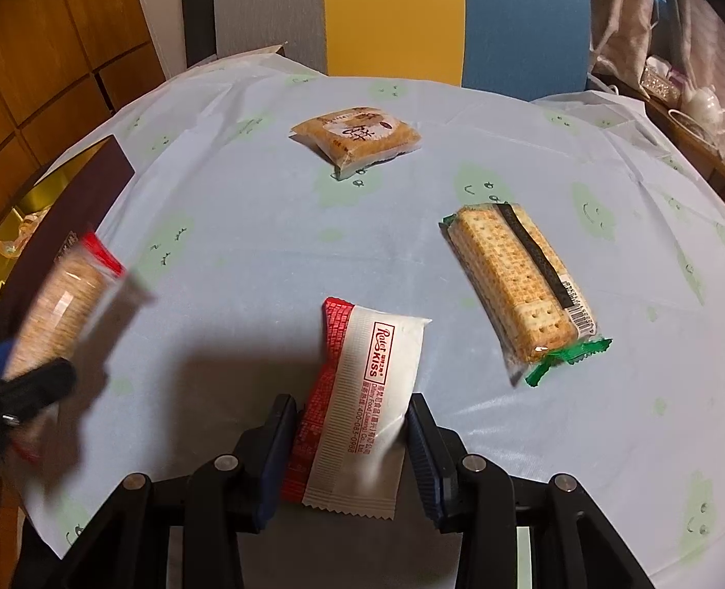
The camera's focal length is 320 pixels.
Range to the point at (551, 136)?
Answer:
approximately 10.3 in
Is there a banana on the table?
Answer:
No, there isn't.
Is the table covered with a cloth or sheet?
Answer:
Yes, it is.
Do you think the spot located at (359, 133) or the point at (490, 65) is closer to the camera?
Answer:
the spot located at (359, 133)
Say which is more distant from the camera: the red-and-white wafer packet located at (366, 403) or the box located at (94, 177).
Answer:
the box
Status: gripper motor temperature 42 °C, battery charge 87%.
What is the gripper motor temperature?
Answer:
42 °C
Need the closer of the point at (491, 298) and the point at (453, 409) to the camera.
Answer:
the point at (453, 409)
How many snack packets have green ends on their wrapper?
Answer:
There is one snack packet with green ends.
